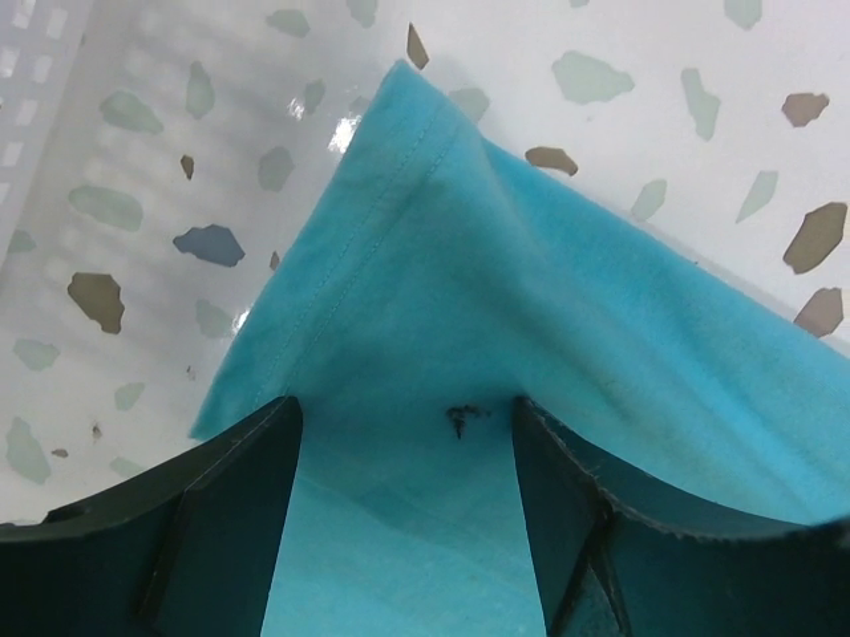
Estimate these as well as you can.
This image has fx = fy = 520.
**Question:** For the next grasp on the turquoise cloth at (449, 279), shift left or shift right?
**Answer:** right

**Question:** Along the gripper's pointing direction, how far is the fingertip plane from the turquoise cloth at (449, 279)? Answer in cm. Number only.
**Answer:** 2.3

